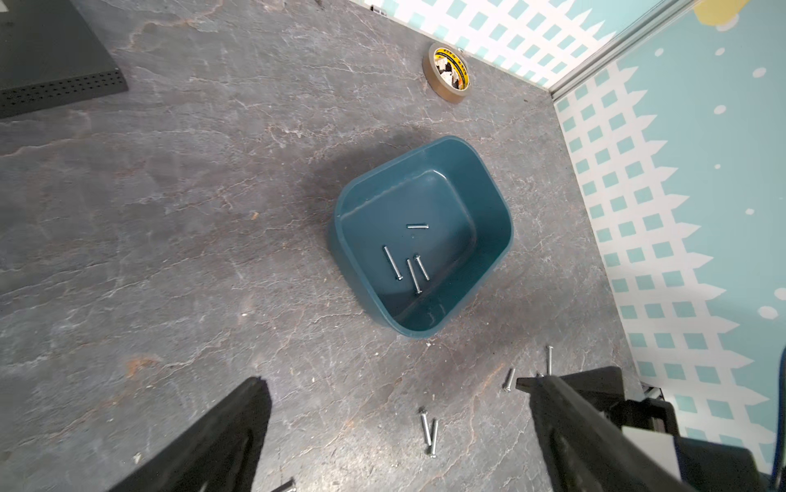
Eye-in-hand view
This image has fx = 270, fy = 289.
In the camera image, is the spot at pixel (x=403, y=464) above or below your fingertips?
Below.
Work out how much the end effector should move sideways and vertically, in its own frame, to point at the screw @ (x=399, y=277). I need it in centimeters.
Right: 0.5 cm, down: 10.1 cm.
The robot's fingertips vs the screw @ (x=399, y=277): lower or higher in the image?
Lower.
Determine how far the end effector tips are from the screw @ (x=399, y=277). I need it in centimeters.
Roughly 23.7 cm.
